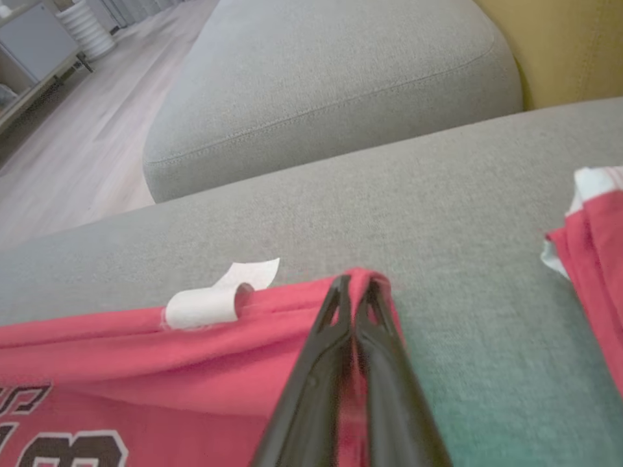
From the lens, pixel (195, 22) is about 2413 mm away.
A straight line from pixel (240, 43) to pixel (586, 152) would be 535 mm long.
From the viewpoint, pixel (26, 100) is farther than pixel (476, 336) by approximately 2007 mm.
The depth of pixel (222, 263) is 227 mm.
